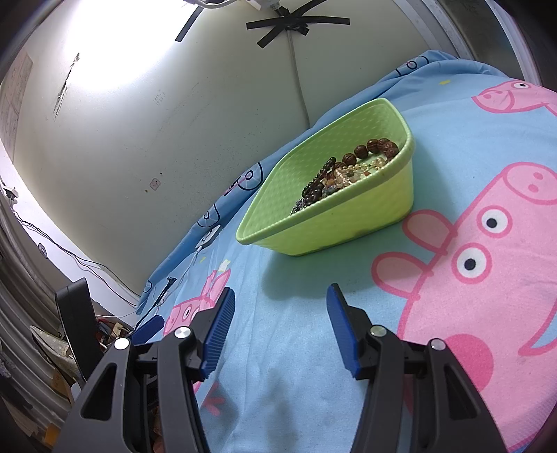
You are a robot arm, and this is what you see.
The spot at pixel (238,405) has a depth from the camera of 12.6 centimeters.
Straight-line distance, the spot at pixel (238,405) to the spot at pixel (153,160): 53.3 centimeters.
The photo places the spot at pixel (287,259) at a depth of 21.5 centimeters.
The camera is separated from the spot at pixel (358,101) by 32.0 centimeters.
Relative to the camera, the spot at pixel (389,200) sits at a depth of 12.1 centimeters.
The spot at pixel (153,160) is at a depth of 44.2 centimeters.
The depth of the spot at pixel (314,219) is 14.0 centimeters.
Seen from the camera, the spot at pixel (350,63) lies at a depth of 30.9 centimeters.
